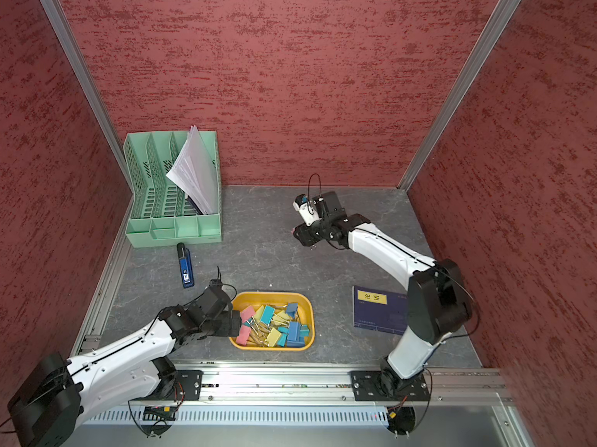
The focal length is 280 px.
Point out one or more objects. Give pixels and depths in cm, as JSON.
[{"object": "pale yellow binder clip", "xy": [280, 319], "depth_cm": 84.7}, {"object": "yellow binder clip", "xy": [272, 338], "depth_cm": 80.4}, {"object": "aluminium front rail", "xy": [321, 385], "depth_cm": 76.9}, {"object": "blue black stapler", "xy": [184, 256], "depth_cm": 97.8}, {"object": "white paper stack", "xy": [194, 170], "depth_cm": 95.6}, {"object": "green file organizer", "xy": [158, 204], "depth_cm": 111.1}]
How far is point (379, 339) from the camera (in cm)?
84.3
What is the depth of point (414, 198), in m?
1.206
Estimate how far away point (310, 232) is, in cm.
81.7
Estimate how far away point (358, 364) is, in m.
0.801
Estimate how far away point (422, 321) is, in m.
0.493
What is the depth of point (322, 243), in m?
1.059
